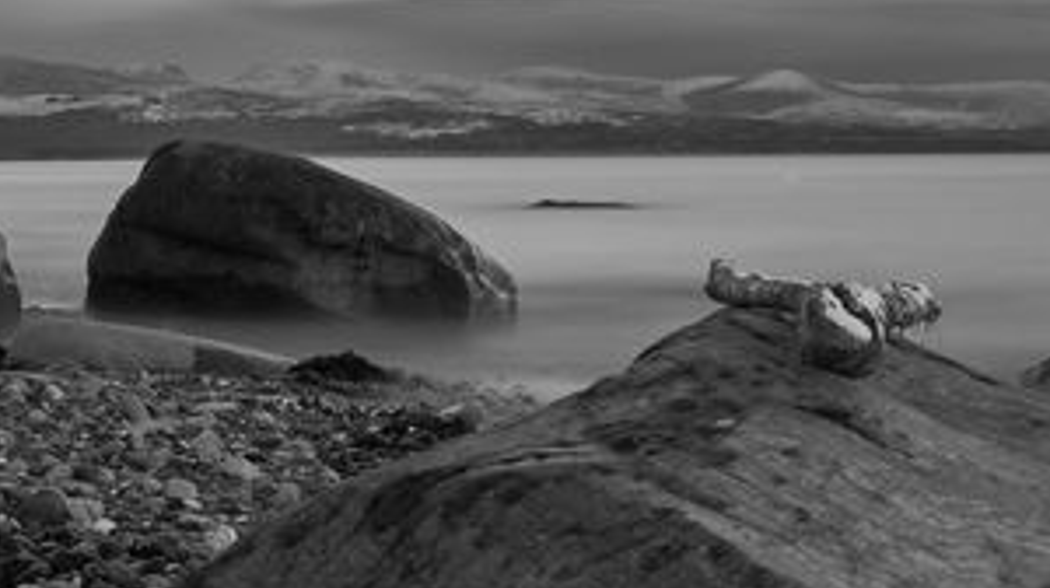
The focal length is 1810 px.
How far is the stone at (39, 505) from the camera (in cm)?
877.0
